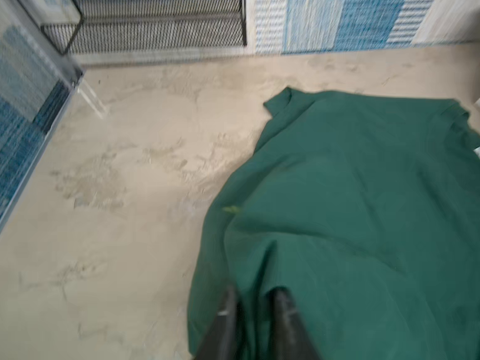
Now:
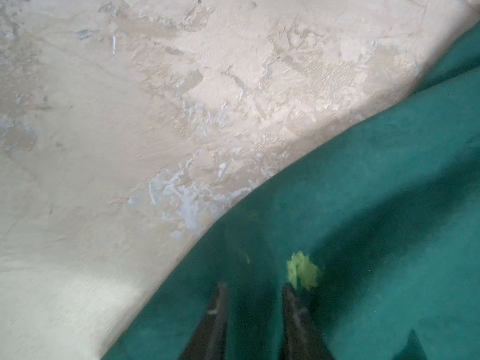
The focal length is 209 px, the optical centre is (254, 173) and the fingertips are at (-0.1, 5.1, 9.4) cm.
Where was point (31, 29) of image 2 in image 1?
[116, 166]
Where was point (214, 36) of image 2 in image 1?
[188, 146]
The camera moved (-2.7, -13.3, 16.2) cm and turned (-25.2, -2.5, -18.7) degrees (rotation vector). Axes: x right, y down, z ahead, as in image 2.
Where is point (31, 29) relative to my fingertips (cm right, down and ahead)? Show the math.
Match in image 1: (116, 166)
Lens distortion: small
Corrected for the turn = (116, 166) rotated by (25.2, 2.5, 18.7) degrees = (133, 17)
Shift in x = 133 − 31 = 102 px
Pixels from centre = 133 − 254 = -121 px
Depth = (focal length × move right − pixels from centre × move ahead) ÷ shift = (209 × (-2.7) − (-121) × 16.2) ÷ 102 = (-564.3 − (-1960.2)) ÷ 102 = 1395.9 ÷ 102 = 13.7 cm
Right of the camera ≈ -14.7 cm
Down from the camera ≈ -8.9 cm
From the fingertips = (right, down, depth) − fingertips = (-14.7, -8.9, 13.7) − (-0.1, 5.1, 9.4) = (-14.6, -14.0, 4.3) cm
Between the fingers? no
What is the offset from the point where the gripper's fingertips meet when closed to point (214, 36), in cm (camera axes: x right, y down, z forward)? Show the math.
Match in image 1: (188, 146)
Lens distortion: small, but non-square pixels can throw off triangulation
Depth ≈ 14.3 cm
Right of the camera ≈ -2.8 cm
Down from the camera ≈ -8.8 cm
From the fingertips = (right, down, depth) − fingertips = (-2.8, -8.8, 14.3) − (-0.1, 5.1, 9.4) = (-2.7, -13.9, 4.9) cm
Between the fingers? no
